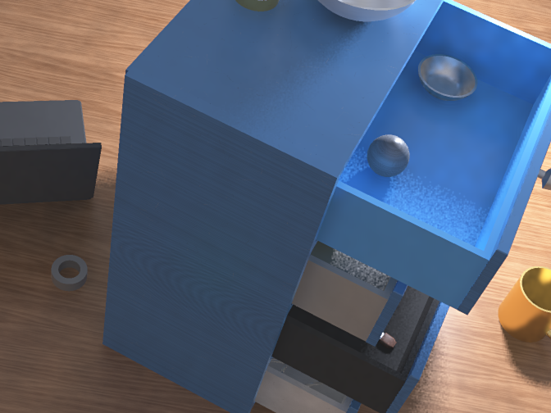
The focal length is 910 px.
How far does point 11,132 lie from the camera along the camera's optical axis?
1481 mm

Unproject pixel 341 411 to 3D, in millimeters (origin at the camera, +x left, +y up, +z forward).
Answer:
(-86, -267, 1180)

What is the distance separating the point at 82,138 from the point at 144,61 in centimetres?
63.4

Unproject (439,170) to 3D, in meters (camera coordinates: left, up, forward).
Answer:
(-0.191, 0.042, 1.059)

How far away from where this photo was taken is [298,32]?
97.0cm

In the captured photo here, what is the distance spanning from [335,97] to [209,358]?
43.4 cm

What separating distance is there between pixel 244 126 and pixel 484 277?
277 millimetres

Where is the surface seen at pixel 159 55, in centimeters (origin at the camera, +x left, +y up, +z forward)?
(11.7, 15.2, 90.8)

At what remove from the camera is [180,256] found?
105.3 cm

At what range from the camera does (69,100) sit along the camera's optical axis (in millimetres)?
1548

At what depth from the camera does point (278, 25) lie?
971mm

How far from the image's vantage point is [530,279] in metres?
1.438

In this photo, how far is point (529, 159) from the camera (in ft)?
3.173

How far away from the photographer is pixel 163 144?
92.7cm

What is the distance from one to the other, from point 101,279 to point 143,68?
1.770 feet

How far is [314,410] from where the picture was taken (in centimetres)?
120.9

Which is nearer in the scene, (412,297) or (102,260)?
(412,297)

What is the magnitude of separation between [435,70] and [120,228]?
44.5 cm

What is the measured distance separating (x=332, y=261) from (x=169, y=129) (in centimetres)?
30.5
